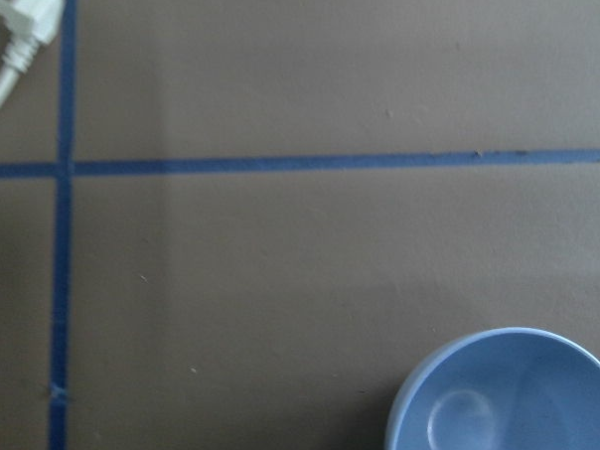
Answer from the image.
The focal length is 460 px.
how far is it point (x=502, y=292) to point (x=596, y=441)
I need it in centimetres. Round it. Tell me briefly.
=> Close to 10 cm.
How far is point (x=594, y=74) from me, looking through this camera (centimetres)? Round it. Tell me briefly.
=> Its depth is about 33 cm.
How far is it from point (x=560, y=198) over to point (x=594, y=74) (centimetres)? Round it. Tell me briefly.
=> Roughly 10 cm in a straight line.
How much distance separates the camera from point (x=50, y=333) (centimetres)? Round it. Tell me briefly.
=> Close to 27 cm.
Is the camera closer to point (x=575, y=225) than to point (x=537, y=369)? Answer yes or no.
=> No.
Estimate the camera's range to point (x=560, y=198). I need it in centimetres. Round it. Tell me briefly.
=> Point (x=560, y=198) sits about 31 cm away.
Between point (x=502, y=292) and point (x=596, y=441), which is further from where the shot was taken? Tell me briefly.
=> Point (x=502, y=292) is deeper.
